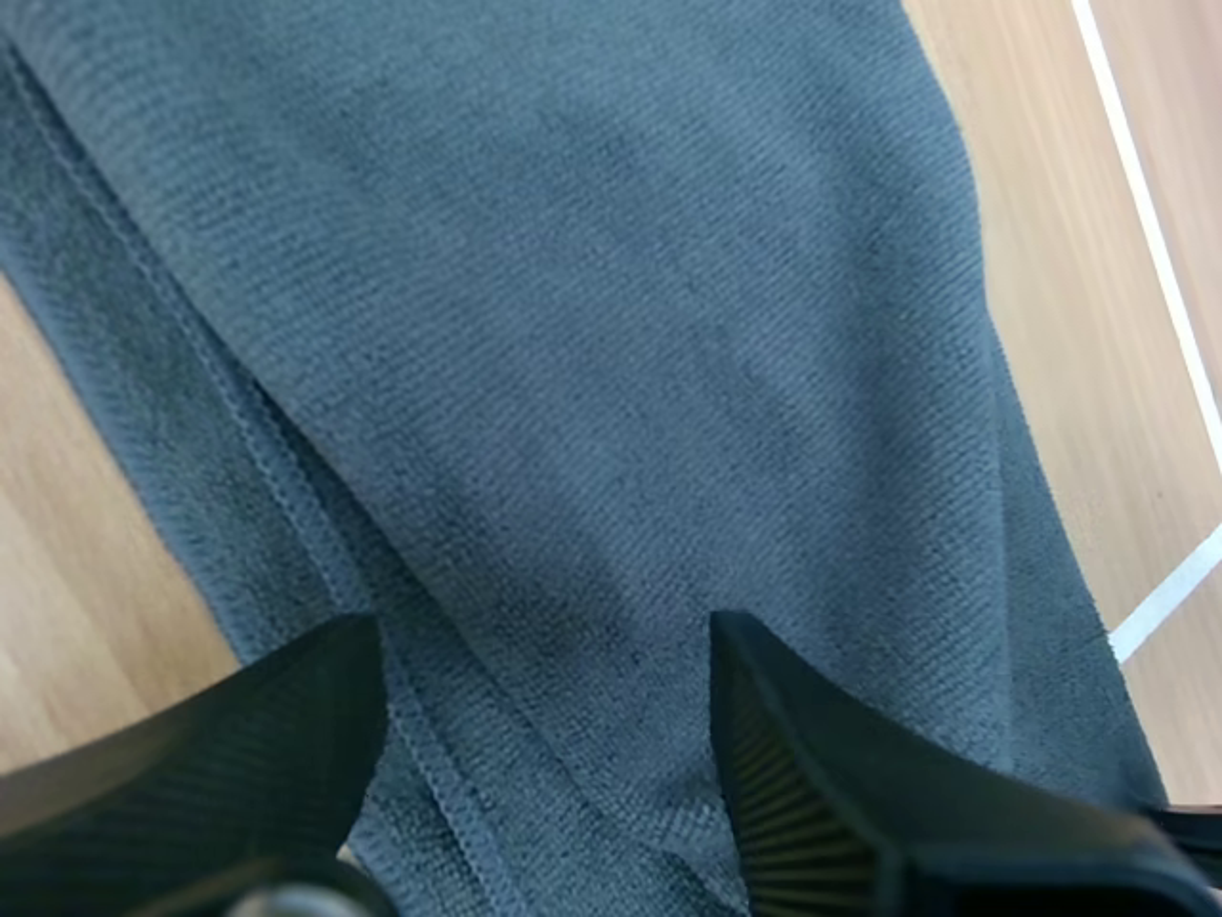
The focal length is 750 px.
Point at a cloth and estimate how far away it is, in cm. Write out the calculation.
Location: (575, 344)
Opposite edges: (159, 530), (981, 276)
Span in the image = √((981 - 159)² + (530 - 276)²) = 860 px
Actual span ≈ 17.5 cm
Distance = focal length × actual span / span in the image = 750 × 17.5 / 860 = 15.3 cm
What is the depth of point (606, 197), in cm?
15.0
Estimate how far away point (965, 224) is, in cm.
17.3
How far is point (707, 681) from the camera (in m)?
0.15
